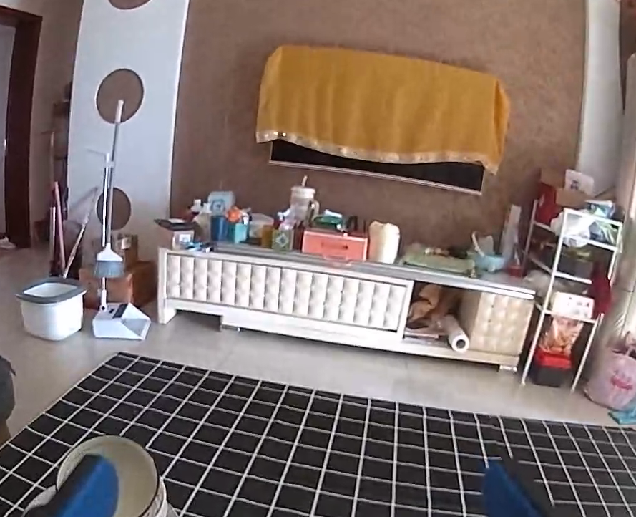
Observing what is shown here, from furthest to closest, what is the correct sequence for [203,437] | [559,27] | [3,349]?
[559,27] → [3,349] → [203,437]

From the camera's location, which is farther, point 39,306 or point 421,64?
point 421,64

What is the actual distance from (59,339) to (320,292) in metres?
1.172

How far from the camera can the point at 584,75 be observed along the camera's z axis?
1802 millimetres

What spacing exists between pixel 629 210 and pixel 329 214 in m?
1.395

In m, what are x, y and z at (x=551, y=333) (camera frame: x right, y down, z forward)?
(1.042, 0.293, 1.723)

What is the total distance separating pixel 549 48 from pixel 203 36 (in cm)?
173.6

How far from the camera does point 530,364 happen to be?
178.6 centimetres

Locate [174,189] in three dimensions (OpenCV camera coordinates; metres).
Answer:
(-0.746, -0.382, 2.212)

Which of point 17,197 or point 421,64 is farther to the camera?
point 17,197

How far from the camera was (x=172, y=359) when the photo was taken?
164.8 centimetres

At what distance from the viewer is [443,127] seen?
1.910m

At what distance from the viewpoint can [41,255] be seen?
9.524ft

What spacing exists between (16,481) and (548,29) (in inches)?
99.89

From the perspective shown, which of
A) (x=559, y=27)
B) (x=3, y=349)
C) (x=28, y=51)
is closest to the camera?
(x=3, y=349)

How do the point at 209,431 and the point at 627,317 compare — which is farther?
the point at 627,317

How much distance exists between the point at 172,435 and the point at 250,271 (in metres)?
1.331

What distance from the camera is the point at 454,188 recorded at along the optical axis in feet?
6.503

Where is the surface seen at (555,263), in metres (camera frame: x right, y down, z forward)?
(1.006, -0.013, 1.665)

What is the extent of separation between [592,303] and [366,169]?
1.193m

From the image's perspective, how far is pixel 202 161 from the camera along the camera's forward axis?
216.3 cm

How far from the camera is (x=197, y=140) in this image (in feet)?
7.029

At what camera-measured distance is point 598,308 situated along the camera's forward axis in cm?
165.0
